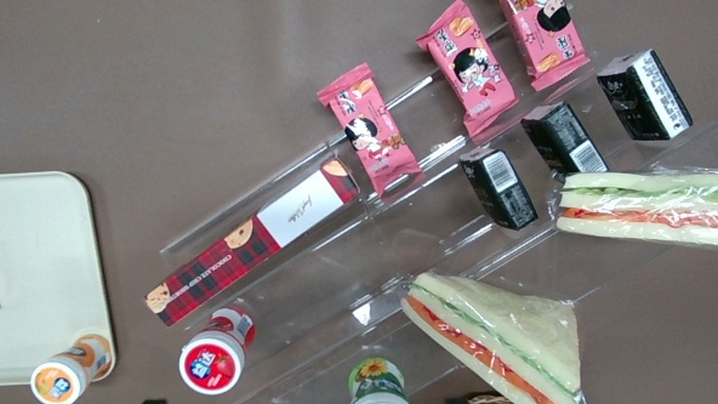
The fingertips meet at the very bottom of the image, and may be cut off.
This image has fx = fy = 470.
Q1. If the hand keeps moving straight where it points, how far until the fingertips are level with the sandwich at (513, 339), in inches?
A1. 7.3

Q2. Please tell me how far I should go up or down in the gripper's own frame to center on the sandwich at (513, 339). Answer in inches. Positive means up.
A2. -1.7

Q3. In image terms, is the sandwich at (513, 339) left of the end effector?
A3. no

